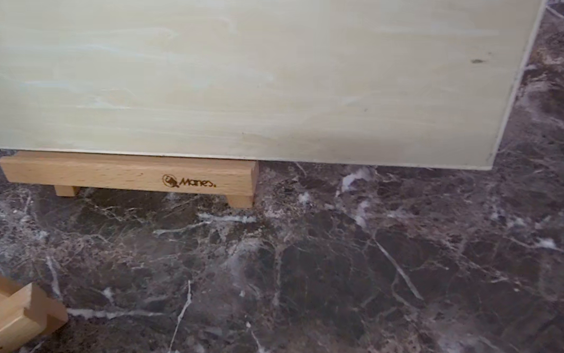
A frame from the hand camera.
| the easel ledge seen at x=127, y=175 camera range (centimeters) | 23.4 |
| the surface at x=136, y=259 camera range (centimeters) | 27.1 |
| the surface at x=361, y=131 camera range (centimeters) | 21.9 |
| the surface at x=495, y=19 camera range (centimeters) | 17.8 |
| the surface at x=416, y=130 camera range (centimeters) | 21.5 |
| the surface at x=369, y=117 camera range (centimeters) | 21.3 |
